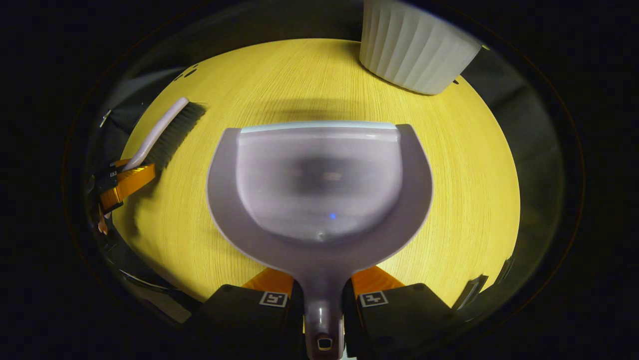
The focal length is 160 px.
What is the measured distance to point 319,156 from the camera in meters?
0.162

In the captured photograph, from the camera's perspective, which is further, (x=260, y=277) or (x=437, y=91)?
(x=437, y=91)

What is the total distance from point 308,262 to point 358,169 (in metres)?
0.110

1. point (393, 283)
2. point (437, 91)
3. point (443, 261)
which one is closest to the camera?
point (393, 283)

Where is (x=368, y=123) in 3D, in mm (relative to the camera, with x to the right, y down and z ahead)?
(53, -75, 159)

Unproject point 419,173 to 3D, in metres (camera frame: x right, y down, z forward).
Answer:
(0.097, -0.011, 0.135)

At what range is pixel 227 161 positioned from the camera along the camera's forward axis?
0.487 feet

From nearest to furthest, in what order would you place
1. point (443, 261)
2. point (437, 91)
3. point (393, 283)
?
1. point (393, 283)
2. point (443, 261)
3. point (437, 91)

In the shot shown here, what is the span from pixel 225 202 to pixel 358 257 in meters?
0.130

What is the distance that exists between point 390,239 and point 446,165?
139 millimetres

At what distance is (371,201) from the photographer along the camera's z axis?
0.499ft

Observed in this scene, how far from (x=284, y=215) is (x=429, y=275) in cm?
18.7

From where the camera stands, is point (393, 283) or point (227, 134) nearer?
point (393, 283)

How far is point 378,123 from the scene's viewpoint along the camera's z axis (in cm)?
16.0

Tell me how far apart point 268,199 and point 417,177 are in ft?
0.492

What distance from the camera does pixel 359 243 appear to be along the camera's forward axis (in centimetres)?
13.6

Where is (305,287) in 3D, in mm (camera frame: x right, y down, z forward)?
(-10, 78, 85)

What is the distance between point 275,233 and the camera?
0.146m

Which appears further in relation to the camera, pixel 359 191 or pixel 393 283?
pixel 359 191

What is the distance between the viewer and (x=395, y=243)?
111mm

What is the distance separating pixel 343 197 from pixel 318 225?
38mm

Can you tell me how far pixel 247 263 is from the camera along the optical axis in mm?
137

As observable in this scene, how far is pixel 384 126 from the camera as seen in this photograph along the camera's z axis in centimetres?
15.9
